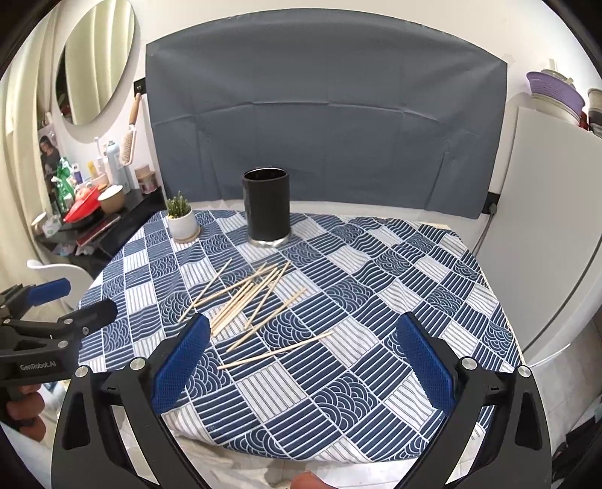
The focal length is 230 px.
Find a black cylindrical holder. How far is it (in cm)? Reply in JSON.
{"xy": [266, 192], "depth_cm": 46.3}
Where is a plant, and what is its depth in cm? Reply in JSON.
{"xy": [178, 206], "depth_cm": 51.5}
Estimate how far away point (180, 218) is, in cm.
50.8
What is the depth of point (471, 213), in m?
0.663
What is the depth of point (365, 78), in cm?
46.9
